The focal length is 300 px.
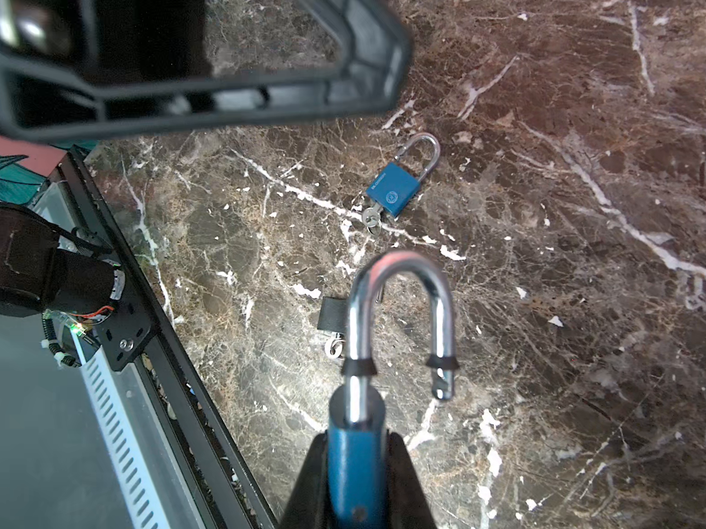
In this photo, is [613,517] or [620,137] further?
[620,137]

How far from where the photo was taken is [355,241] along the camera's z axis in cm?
28.5

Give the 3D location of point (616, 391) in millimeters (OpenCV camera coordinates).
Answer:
(167, 75, 189)

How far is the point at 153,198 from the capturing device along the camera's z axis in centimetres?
41.4

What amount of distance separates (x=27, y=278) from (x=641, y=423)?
1.601ft

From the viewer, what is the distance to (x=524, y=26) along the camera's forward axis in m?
0.284

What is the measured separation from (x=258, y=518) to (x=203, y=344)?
0.159 metres

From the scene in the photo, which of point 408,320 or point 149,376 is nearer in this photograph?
point 408,320

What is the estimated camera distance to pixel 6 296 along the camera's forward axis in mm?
266

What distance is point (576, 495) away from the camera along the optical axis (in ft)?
0.596

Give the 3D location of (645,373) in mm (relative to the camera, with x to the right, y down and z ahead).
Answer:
(182, 64, 186)

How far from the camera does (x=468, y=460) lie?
8.11 inches

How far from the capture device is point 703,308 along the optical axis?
186 mm

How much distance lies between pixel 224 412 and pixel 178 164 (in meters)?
0.308

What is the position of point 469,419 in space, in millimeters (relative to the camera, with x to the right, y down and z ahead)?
(83, 104, 213)

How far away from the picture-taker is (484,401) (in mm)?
213

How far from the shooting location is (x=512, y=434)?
0.202 meters

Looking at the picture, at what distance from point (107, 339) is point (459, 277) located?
0.400m

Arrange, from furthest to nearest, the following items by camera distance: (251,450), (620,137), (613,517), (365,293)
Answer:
(251,450), (620,137), (613,517), (365,293)

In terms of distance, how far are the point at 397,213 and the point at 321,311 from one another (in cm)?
10.4

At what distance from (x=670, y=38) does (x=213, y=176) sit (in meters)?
0.442

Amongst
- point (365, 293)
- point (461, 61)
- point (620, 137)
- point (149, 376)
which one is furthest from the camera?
point (149, 376)

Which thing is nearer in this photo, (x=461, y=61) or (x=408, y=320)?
(x=408, y=320)
